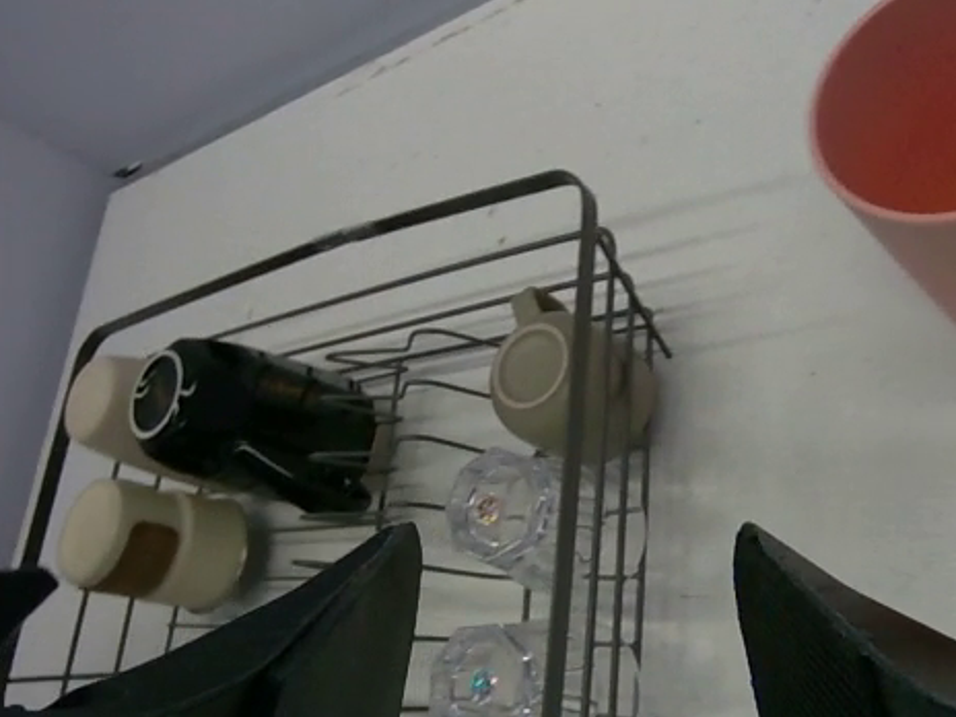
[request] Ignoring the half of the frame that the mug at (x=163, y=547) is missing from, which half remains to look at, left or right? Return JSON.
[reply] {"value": "left"}
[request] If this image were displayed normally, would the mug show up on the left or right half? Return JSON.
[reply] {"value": "left"}
